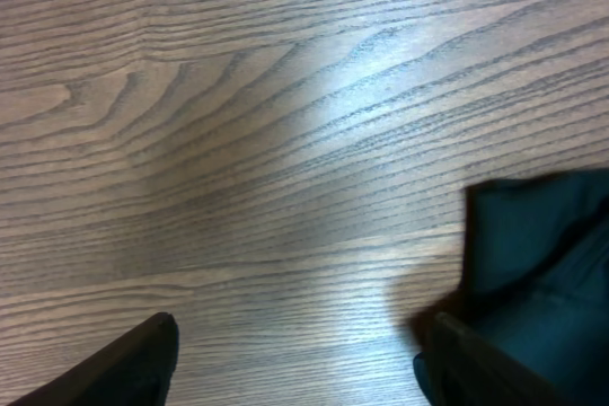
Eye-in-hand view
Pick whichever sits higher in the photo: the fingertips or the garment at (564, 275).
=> In the photo, the garment at (564, 275) appears higher than the fingertips.
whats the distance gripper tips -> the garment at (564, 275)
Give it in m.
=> The fingertips are 0.201 meters from the garment at (564, 275).
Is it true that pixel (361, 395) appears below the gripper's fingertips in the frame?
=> Yes.
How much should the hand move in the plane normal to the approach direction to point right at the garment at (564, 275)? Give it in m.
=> In the gripper's own frame, pointing the fingers straight at the garment at (564, 275) calls for a shift of 0.158 meters to the right and 0.063 meters down.
